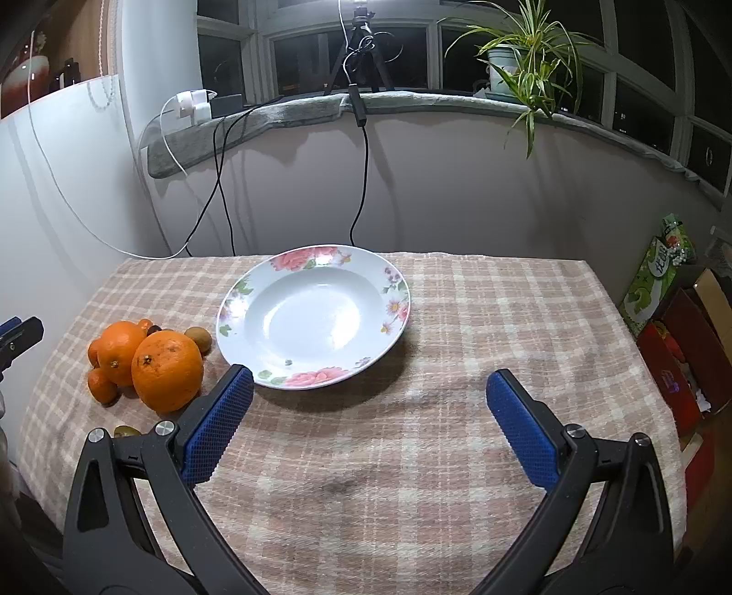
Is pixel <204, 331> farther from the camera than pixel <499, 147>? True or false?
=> False.
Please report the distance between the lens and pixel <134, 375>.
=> I'd say 0.164 meters.
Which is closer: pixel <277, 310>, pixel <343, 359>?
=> Pretty sure it's pixel <343, 359>.
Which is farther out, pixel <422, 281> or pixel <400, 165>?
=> Pixel <400, 165>.
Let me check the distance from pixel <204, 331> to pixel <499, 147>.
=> Around 0.478 meters, point to point.
